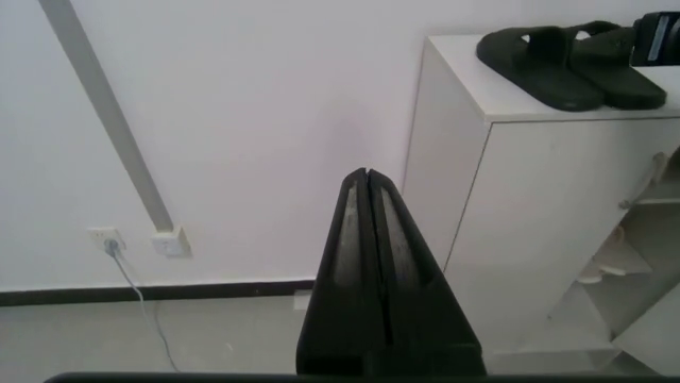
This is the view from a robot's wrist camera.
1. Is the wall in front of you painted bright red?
No, it's white.
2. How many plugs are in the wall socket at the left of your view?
There is one plug in the socket.
3. Tell me the distance from the viewpoint to the cabinet at (510,213).
It's about 52.7 cm away.
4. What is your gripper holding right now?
Nothing.
5. Depth to the point at (476,206), please.
Somewhere near 50.9 cm.
6. Compared with the point at (242,328), is the point at (531,277) closer to the camera? Write 1 for yes and 0 for no.
1
7. Looking at this photo, what's the depth of the slippers at (574,66)?
Roughly 48.1 cm from the viewpoint.
